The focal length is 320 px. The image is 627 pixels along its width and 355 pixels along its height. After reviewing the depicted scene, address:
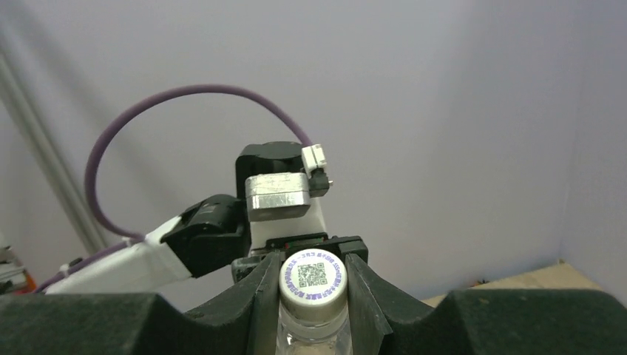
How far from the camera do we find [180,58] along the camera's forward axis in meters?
0.559

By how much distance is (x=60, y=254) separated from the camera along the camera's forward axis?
810mm

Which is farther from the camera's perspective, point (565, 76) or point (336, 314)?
point (565, 76)

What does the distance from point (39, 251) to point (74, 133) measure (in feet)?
1.418

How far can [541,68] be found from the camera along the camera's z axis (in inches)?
24.77

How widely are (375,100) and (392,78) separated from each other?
0.052 metres

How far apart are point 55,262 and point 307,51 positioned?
0.830 m

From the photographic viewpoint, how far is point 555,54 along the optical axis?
0.620 meters

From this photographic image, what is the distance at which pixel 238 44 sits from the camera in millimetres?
561

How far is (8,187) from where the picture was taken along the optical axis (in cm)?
73.6

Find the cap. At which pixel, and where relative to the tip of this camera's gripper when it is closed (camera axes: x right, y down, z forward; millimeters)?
(313,275), offset (0, -2, -29)

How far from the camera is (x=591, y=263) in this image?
0.728 m

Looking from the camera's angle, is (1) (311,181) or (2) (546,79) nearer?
(1) (311,181)

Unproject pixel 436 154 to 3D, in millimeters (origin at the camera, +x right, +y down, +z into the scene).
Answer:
(249, -57, 678)

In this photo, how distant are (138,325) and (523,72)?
0.768 m

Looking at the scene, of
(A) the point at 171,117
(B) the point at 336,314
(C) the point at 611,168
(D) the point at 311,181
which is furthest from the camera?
(C) the point at 611,168

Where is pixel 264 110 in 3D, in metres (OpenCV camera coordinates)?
(-0.103, -0.133, 0.605)

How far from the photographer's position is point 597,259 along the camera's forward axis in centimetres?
71.1
